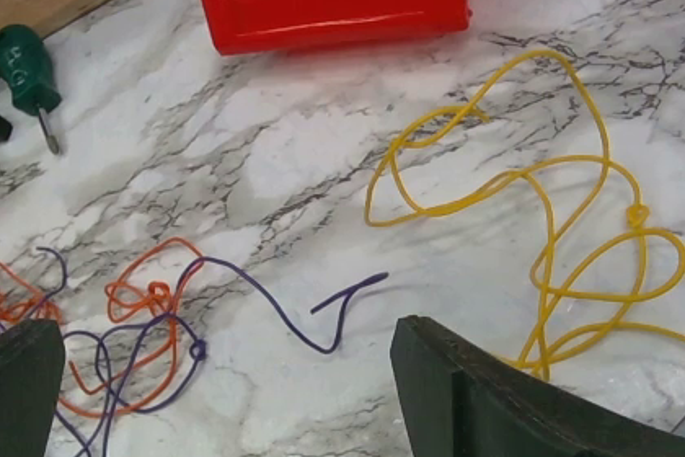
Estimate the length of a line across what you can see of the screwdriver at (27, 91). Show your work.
True size ≈ 2.9 cm
Edge pixels: (11, 99), (54, 81)
Size in pixels = sqrt((54 - 11)^2 + (99 - 81)^2) = 47 px
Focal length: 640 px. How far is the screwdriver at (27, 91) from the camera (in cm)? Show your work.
Distance from the camera = focal length * true size / size in pixels = 640 * 2.9 / 47 = 39.5 cm
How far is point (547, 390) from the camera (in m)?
0.096
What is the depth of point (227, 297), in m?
0.295
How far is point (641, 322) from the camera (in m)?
0.213
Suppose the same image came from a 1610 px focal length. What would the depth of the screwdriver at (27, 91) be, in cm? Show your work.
Distance from the camera = focal length * true size / size in pixels = 1610 * 2.9 / 47 = 99.3 cm
